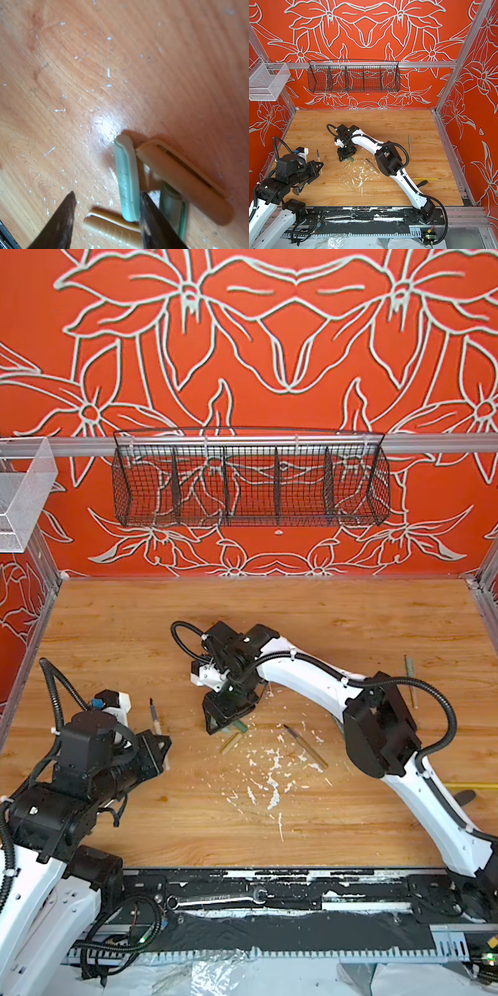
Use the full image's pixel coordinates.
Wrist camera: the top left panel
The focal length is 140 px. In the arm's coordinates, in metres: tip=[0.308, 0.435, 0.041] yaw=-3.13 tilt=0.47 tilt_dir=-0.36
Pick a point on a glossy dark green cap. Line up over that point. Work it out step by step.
Glossy dark green cap: pixel (173, 206)
Going straight down, the gripper lands at: (116, 181)
Error right in the picture ~ 0.041 m
Error up in the picture ~ 0.004 m
Picture right, in the arm's axes = (cos(yaw), sin(yaw)) = (cos(-3.13), sin(-3.13)) = (-1.000, -0.012)
Picture up, in the arm's axes = (-sin(yaw), cos(yaw)) = (0.012, -1.000)
Move = error right * picture right + error up * picture up = 0.041 * (-1.000, -0.012) + 0.004 * (0.012, -1.000) = (-0.041, -0.004) m
Target = tip + move = (0.308, 0.435) + (-0.041, -0.004) = (0.267, 0.431) m
Distance to move = sqrt((-0.041)**2 + (-0.004)**2) = 0.041 m
Lined up to begin with (within 0.02 m)? 0.041 >= 0.02, so no
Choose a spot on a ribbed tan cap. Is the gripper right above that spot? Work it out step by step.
Ribbed tan cap: pixel (111, 230)
Going straight down, the gripper lands at: (116, 181)
Error right in the picture ~ -0.001 m
Error up in the picture ~ -0.042 m
Picture right, in the arm's axes = (cos(yaw), sin(yaw)) = (cos(-3.13), sin(-3.13)) = (-1.000, -0.012)
Picture up, in the arm's axes = (-sin(yaw), cos(yaw)) = (0.012, -1.000)
Move = error right * picture right + error up * picture up = -0.001 * (-1.000, -0.012) + (-0.042) * (0.012, -1.000) = (0.000, 0.042) m
Target = tip + move = (0.308, 0.435) + (0.000, 0.042) = (0.308, 0.477) m
Distance to move = sqrt(0.000**2 + 0.042**2) = 0.042 m
Lined up (within 0.02 m)? 0.042 >= 0.02, so no
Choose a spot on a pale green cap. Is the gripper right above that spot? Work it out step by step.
Pale green cap: pixel (125, 179)
Going straight down, the gripper lands at: (116, 181)
Error right in the picture ~ 0.011 m
Error up in the picture ~ 0.014 m
Picture right, in the arm's axes = (cos(yaw), sin(yaw)) = (cos(-3.13), sin(-3.13)) = (-1.000, -0.012)
Picture up, in the arm's axes = (-sin(yaw), cos(yaw)) = (0.012, -1.000)
Move = error right * picture right + error up * picture up = 0.011 * (-1.000, -0.012) + 0.014 * (0.012, -1.000) = (-0.011, -0.014) m
Target = tip + move = (0.308, 0.435) + (-0.011, -0.014) = (0.297, 0.421) m
Distance to move = sqrt((-0.011)**2 + (-0.014)**2) = 0.018 m
Lined up (within 0.02 m)? 0.018 < 0.02, so yes
